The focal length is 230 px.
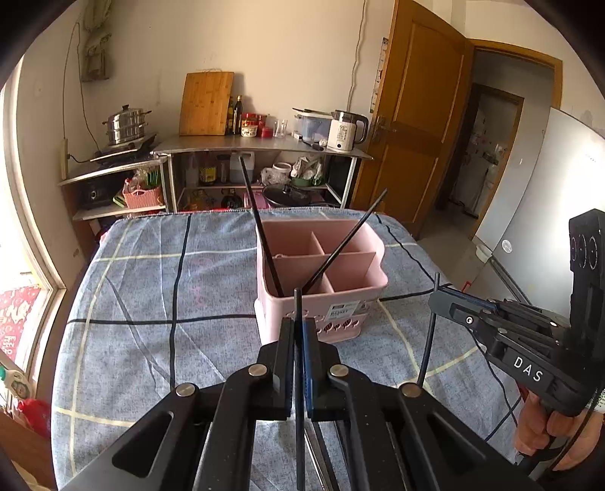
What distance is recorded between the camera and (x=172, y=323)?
0.952ft

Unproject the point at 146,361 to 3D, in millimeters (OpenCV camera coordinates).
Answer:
(-202, 128, 238)

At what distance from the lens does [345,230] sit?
0.307 m

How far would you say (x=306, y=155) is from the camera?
1412 mm

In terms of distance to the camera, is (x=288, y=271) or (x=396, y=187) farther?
(x=396, y=187)

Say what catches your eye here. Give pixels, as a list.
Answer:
- black chopstick [299, 396]

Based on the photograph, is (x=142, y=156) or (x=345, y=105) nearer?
(x=142, y=156)

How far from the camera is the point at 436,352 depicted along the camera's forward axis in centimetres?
31.1

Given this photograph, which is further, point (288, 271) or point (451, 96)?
point (451, 96)

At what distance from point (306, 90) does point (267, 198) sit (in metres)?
0.826

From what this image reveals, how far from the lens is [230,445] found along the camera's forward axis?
0.150ft

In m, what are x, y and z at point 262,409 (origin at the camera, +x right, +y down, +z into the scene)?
(-0.012, 0.049, 0.066)

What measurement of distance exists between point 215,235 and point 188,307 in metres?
0.186

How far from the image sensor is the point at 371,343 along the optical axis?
0.317 m

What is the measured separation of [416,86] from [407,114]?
0.224m

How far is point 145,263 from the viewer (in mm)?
368

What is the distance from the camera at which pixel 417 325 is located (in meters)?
0.349

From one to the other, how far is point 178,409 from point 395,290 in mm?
415
